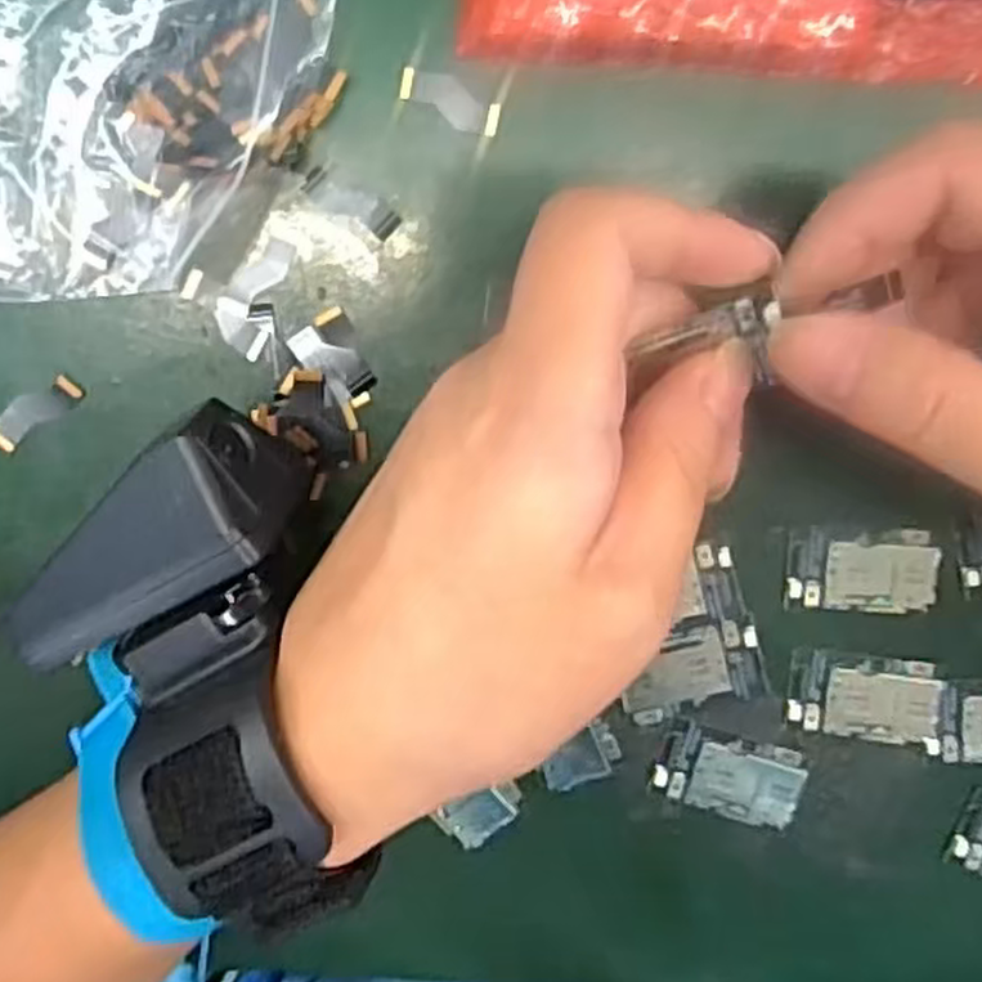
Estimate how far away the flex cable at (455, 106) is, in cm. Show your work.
Edges: (401, 73), (497, 128)
Physical size ~ 2.8 cm
Size in the image = sqrt((497 - 401)**2 + (128 - 73)**2) = 111 px
Focal length ~ 980 px
Distance = focal length * physical size / size in the image = 980 * 2.8 / 111 = 24.7 cm
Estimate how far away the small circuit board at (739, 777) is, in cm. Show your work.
Edges: (657, 758), (802, 797)
Physical size ~ 4.0 cm
Size in the image = sqrt((802 - 657)**2 + (797 - 758)**2) = 150 px
Distance = focal length * physical size / size in the image = 980 * 4.0 / 150 = 26.1 cm
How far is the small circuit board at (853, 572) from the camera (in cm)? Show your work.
Edges: (784, 573), (940, 573)
Physical size ~ 4.1 cm
Size in the image = 940 - 784 = 156 px
Distance = focal length * physical size / size in the image = 980 * 4.1 / 156 = 25.8 cm
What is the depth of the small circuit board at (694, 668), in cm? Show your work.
Edges: (621, 698), (763, 659)
Physical size ~ 3.9 cm
Size in the image = sqrt((763 - 621)**2 + (698 - 659)**2) = 147 px
Distance = focal length * physical size / size in the image = 980 * 3.9 / 147 = 26.0 cm
